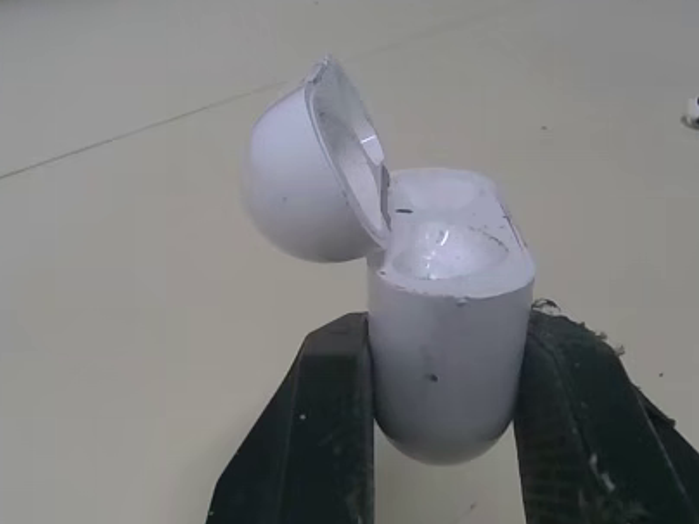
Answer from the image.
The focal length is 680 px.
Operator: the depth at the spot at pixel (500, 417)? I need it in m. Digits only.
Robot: 0.084
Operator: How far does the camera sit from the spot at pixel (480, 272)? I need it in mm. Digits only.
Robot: 78
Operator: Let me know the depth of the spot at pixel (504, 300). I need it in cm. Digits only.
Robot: 7.6
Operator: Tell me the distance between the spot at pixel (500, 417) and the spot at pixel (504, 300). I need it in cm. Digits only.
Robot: 1.7
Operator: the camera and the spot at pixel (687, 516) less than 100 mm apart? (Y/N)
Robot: Y.
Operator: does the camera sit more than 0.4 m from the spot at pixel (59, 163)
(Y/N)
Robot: N.
